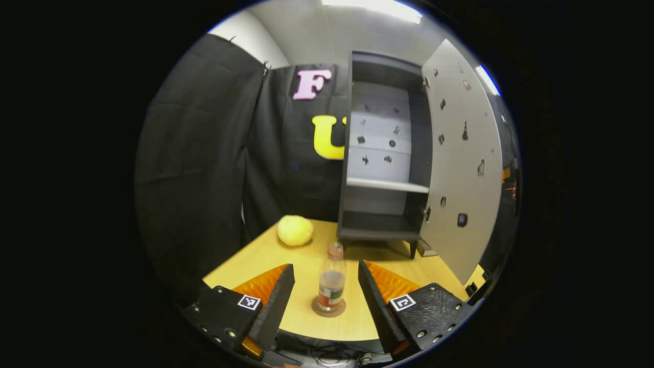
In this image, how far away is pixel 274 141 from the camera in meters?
1.087

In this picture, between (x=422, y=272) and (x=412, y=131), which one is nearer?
(x=422, y=272)

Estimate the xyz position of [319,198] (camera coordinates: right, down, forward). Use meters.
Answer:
(-0.038, 0.089, 1.059)

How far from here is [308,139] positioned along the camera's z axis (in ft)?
3.411

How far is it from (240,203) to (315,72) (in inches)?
53.02

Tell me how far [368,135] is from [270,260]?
0.792 meters

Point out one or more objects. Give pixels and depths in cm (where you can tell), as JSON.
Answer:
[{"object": "yellow ball", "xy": [295, 230], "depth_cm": 64.1}, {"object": "coaster", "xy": [329, 314]}, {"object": "cabinet", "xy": [380, 153], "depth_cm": 79.2}, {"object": "table", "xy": [255, 260], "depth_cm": 50.3}]

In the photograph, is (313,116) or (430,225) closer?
(430,225)

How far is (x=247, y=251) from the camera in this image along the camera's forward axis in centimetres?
55.5

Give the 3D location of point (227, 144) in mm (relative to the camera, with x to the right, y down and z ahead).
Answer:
(-731, -356, 1017)

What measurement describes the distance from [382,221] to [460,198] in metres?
0.409

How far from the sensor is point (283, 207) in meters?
1.125

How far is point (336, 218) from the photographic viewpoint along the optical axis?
3.512 ft

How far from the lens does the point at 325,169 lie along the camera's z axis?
3.398 feet

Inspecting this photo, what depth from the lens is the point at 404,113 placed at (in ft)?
2.389

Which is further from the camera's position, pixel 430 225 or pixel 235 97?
pixel 235 97

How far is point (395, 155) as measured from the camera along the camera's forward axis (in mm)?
783

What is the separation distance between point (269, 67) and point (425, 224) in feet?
6.147
